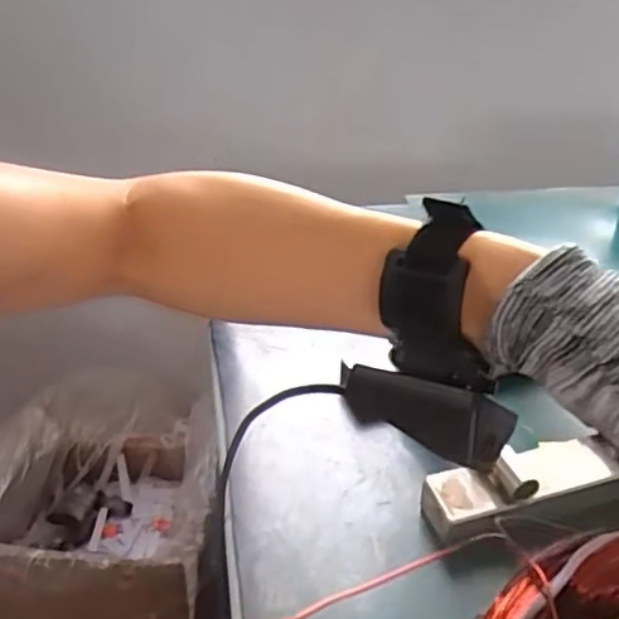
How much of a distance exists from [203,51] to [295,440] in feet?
3.861

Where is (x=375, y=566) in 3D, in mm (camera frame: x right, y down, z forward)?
(40, 156, 447)

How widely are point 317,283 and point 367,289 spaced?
0.078 ft

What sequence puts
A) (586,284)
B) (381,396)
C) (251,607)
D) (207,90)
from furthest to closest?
(207,90) → (251,607) → (381,396) → (586,284)

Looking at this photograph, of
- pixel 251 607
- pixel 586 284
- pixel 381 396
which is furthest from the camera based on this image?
pixel 251 607

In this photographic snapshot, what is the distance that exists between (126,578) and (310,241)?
59.9 cm

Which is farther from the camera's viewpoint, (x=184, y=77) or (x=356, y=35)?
(x=184, y=77)

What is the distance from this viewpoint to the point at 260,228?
0.320m

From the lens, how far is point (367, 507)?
1.565 ft

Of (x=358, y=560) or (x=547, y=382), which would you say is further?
(x=358, y=560)

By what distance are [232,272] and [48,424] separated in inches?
29.03

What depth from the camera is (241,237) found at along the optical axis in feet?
1.065

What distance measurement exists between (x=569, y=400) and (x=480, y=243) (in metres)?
0.066

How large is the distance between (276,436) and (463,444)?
264 mm

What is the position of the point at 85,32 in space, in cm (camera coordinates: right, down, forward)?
(-52.5, -64.8, 159.5)

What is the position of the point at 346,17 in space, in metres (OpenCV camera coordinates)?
(0.064, -0.514, 1.207)

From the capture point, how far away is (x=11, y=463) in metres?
0.915

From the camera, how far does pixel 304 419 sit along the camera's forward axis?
0.552m

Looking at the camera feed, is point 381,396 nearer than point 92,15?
Yes

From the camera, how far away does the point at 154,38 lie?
1564 mm

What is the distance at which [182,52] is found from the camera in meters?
1.537

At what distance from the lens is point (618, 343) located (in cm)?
24.0

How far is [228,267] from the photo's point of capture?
0.332 meters
